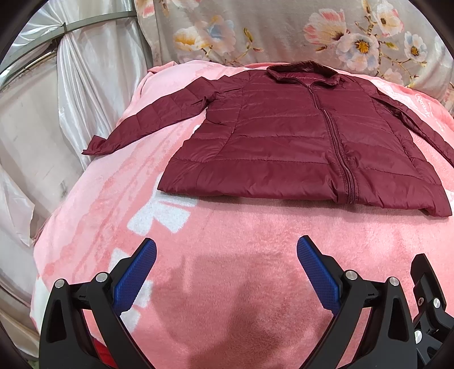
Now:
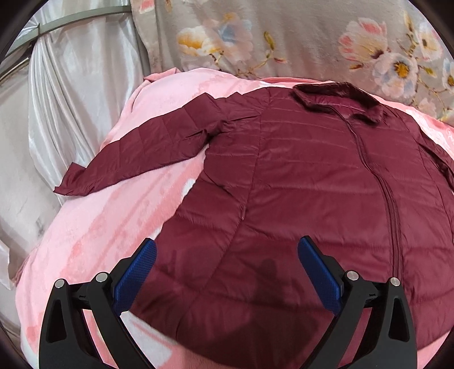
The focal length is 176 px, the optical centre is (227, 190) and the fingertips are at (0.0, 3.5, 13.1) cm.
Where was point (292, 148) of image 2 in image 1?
[264, 103]
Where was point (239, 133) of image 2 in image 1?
[227, 99]
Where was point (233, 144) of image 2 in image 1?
[224, 104]
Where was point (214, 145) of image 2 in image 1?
[211, 106]
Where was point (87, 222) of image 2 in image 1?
[117, 165]
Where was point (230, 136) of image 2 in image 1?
[222, 101]
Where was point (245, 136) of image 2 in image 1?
[232, 100]
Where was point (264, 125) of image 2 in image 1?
[245, 93]
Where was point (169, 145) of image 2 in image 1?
[179, 111]
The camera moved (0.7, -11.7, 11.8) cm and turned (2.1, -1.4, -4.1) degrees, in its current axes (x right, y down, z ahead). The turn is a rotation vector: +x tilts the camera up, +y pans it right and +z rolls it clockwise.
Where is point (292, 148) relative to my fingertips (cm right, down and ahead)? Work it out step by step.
Same point in image 1: (264, 103)
Lens distortion: too large to triangulate
Depth ≈ 25.1 cm
Right of the camera ≈ 9.9 cm
Down from the camera ≈ -6.4 cm
Offset = (right, down, depth) - fingertips = (9.9, -6.4, 25.1) - (0.0, 3.5, 13.1) = (9.9, -9.9, 12.0) cm
Between the fingers? no
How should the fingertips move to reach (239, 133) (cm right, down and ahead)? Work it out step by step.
Same point in image 1: (227, 99)
Lens distortion: too large to triangulate
Depth ≈ 29.5 cm
Right of the camera ≈ 2.0 cm
Down from the camera ≈ -9.9 cm
Offset = (right, down, depth) - fingertips = (2.0, -9.9, 29.5) - (0.0, 3.5, 13.1) = (2.0, -13.4, 16.4) cm
Between the fingers? no
